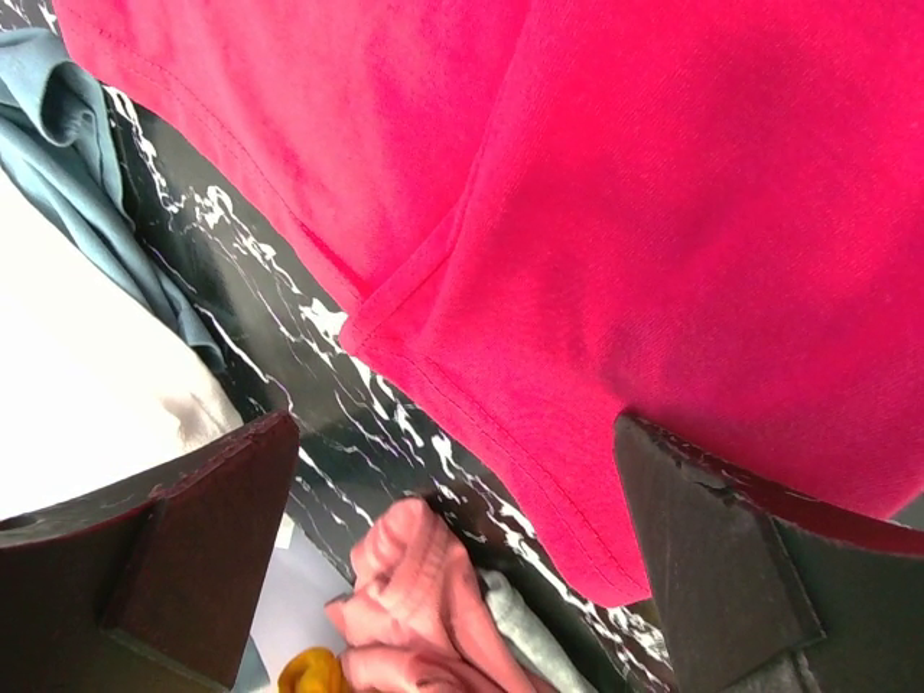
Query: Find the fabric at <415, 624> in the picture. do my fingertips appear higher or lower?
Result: Higher
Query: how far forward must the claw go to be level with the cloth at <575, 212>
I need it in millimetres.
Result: 17 mm
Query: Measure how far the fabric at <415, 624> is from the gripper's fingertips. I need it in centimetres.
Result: 12.8 cm
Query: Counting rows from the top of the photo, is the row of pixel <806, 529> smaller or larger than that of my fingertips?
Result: Larger
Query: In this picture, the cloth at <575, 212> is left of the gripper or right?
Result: Right
